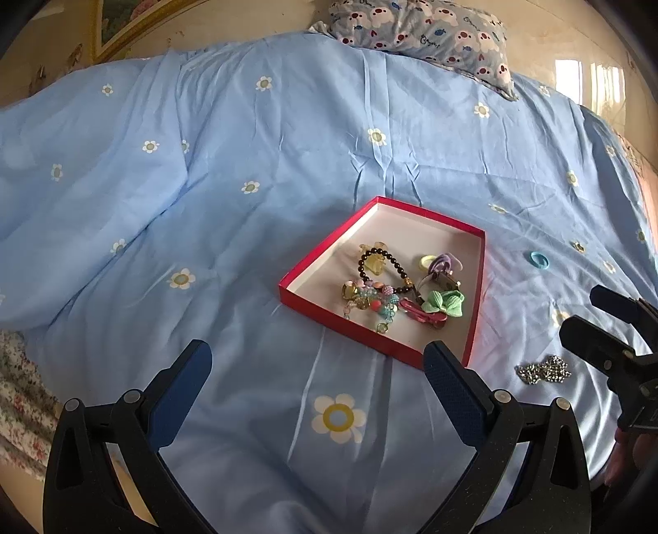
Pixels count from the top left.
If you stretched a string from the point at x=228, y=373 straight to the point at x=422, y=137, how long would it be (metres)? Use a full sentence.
Taking depth into account, the point at x=228, y=373 and the point at x=422, y=137 are 0.624 m apart.
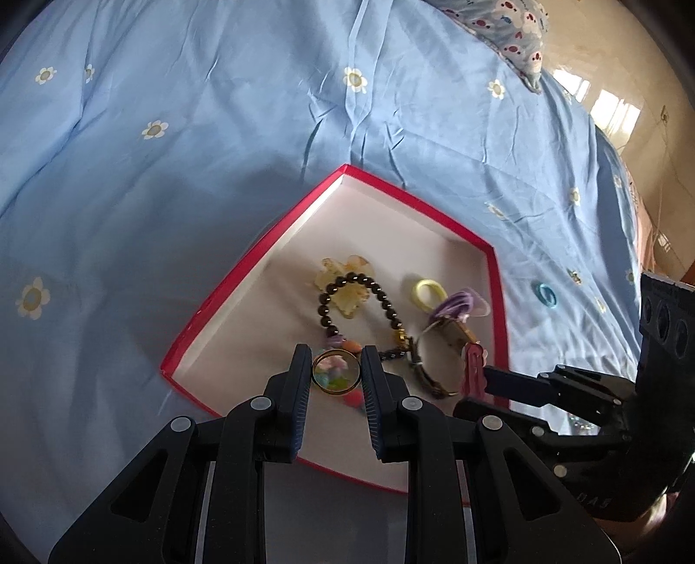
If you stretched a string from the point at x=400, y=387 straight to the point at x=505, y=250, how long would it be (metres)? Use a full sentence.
Taking depth into account, the point at x=400, y=387 and the point at x=505, y=250 are 0.323 m apart.
